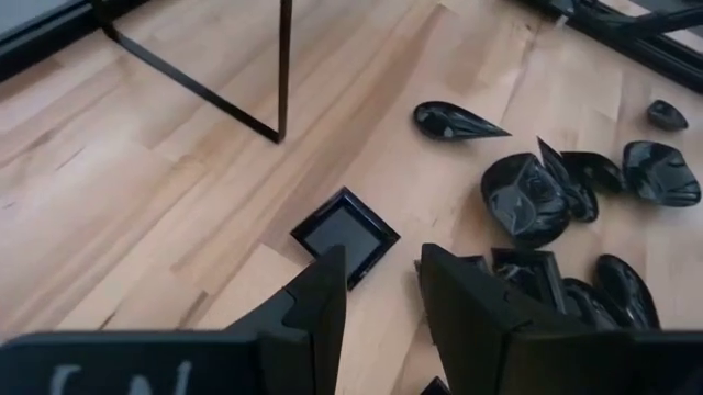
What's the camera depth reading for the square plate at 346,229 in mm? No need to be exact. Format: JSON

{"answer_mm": 283}

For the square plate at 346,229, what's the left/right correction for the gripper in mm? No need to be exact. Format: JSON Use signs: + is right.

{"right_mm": -17}

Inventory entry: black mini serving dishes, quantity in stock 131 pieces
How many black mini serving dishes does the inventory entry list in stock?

The entry lists 131 pieces in stock.

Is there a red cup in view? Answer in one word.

No

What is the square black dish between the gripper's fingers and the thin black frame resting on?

It is resting on a light wooden surface.

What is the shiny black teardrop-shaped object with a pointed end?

It looks like a small black spoon or spoon-shaped dish.

